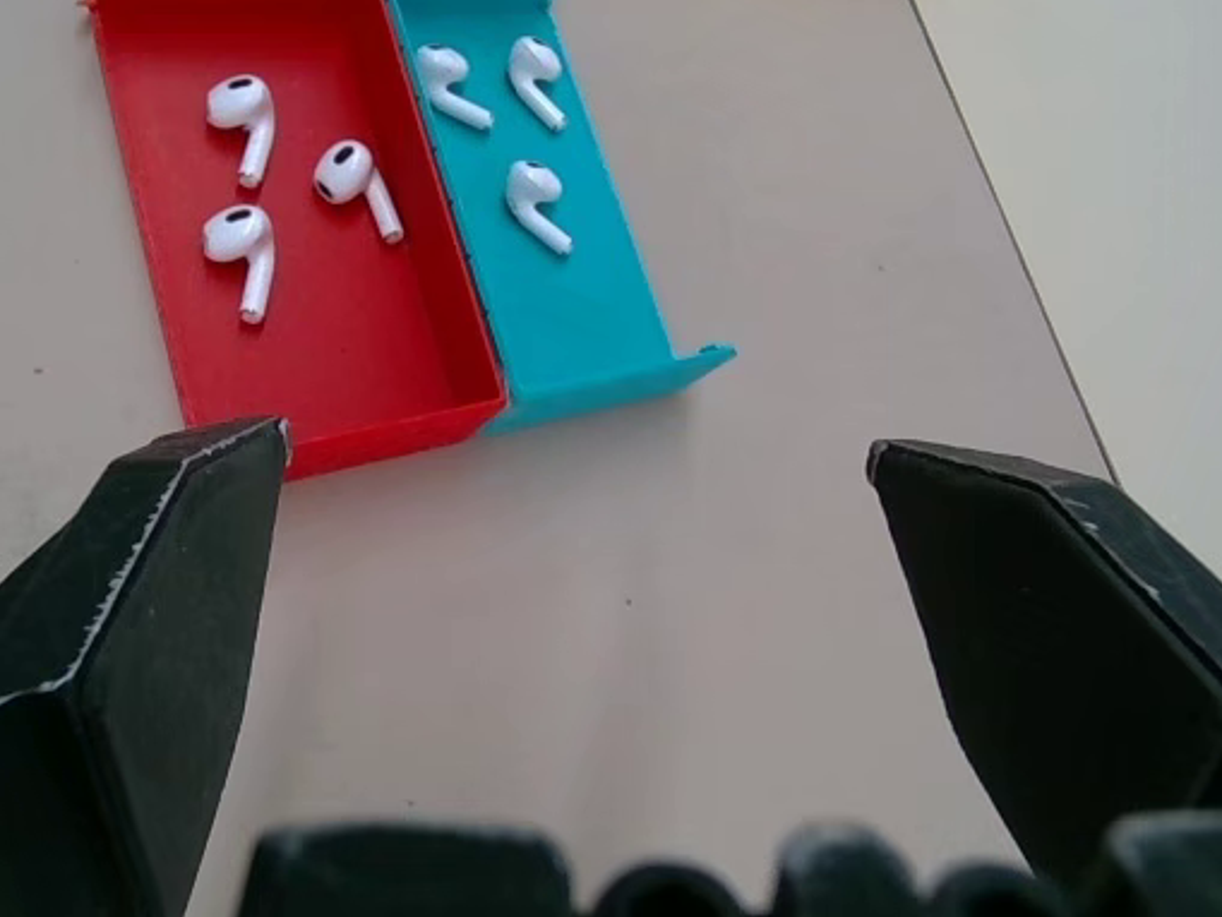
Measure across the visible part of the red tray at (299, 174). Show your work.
Physical span ≈ 8.0 cm
Endpoints: (137, 213), (429, 143)
Span in the image = √((429 - 137)² + (213 - 143)²) = 300 px
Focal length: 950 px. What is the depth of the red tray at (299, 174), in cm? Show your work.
Distance = focal length × physical span / span in the image = 950 × 8.0 / 300 = 25.3 cm
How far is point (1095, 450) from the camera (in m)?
0.36
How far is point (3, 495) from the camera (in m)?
0.22
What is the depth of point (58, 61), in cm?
25.7
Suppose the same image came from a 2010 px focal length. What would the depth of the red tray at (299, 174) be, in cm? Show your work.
Distance = focal length × physical span / span in the image = 2010 × 8.0 / 300 = 53.6 cm
